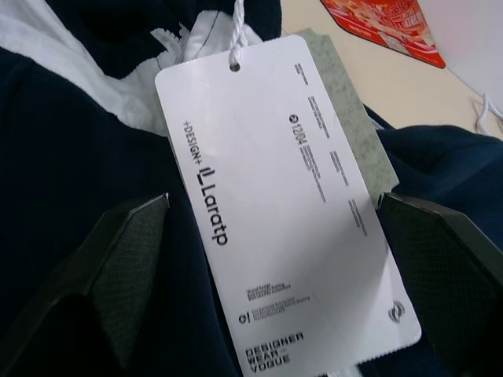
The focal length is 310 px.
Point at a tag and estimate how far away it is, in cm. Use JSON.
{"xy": [315, 300], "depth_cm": 9.5}
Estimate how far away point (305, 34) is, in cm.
11.8
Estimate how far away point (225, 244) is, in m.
0.094
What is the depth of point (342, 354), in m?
0.091
